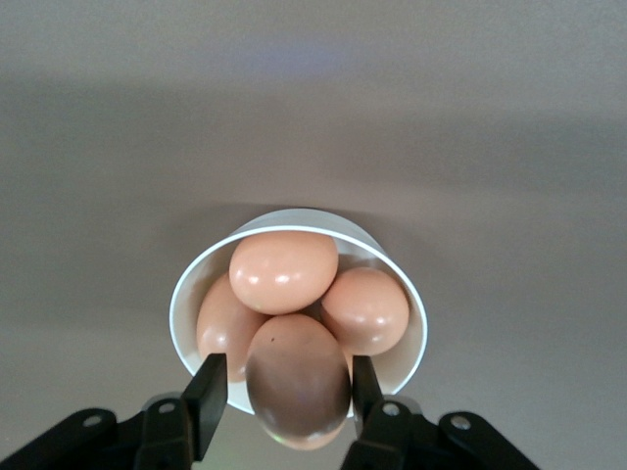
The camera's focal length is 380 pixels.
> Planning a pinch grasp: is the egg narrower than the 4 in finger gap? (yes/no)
Yes.
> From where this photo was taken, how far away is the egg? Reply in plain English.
5.5 in, roughly.
